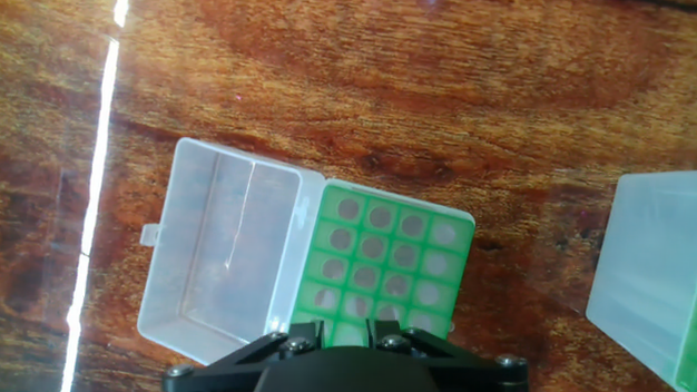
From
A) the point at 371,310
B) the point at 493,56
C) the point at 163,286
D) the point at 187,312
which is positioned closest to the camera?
the point at 371,310

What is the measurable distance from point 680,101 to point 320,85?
28.1cm

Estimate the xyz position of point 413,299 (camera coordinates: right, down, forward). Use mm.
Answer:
(35, 55, 267)

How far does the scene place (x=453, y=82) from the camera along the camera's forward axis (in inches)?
15.46

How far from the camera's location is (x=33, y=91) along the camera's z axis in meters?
0.401

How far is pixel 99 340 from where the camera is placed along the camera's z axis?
40.9 centimetres

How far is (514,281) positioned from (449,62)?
0.180 metres

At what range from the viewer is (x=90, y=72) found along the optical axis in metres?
0.399

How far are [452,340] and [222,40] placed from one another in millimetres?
299

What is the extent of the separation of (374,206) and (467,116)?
165 millimetres

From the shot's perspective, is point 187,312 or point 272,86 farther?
point 272,86

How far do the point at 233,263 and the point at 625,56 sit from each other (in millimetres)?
340

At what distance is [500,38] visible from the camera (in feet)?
1.280

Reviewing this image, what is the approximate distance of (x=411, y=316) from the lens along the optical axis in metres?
0.267

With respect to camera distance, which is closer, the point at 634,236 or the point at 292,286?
the point at 292,286

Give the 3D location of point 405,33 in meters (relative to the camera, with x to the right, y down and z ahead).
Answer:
(0.045, -0.127, 0.392)

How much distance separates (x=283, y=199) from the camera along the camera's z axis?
1.231ft

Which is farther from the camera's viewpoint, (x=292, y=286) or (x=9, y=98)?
(x=9, y=98)

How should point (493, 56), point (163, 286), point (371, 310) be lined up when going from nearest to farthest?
point (371, 310)
point (163, 286)
point (493, 56)

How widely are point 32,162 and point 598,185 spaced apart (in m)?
0.447

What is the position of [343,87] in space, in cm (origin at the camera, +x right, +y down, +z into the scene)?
(-0.4, -8.6, 39.5)

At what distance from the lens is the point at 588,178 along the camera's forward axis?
15.49 inches

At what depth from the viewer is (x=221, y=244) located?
37.4 centimetres
